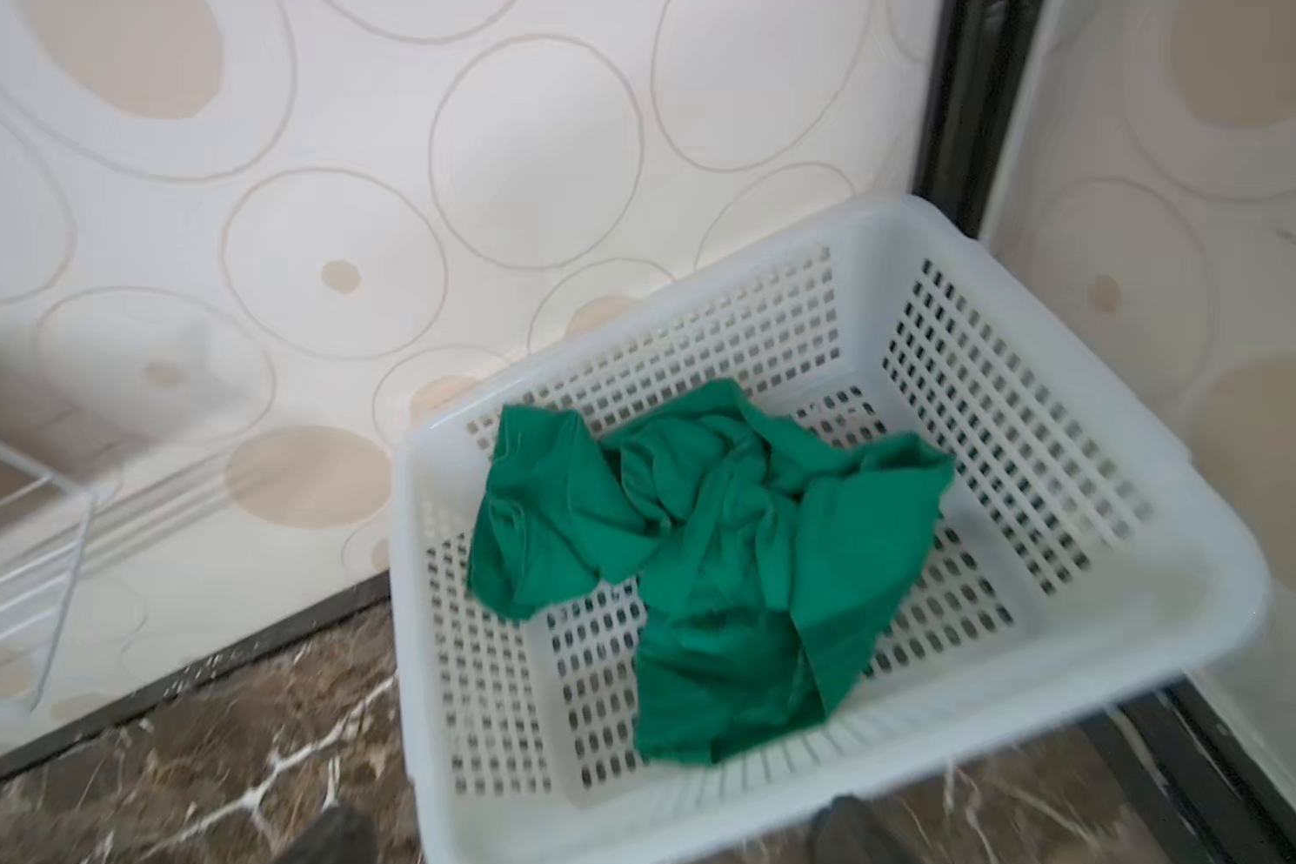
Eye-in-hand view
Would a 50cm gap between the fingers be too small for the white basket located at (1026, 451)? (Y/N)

N

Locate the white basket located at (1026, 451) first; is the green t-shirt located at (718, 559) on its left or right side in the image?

left

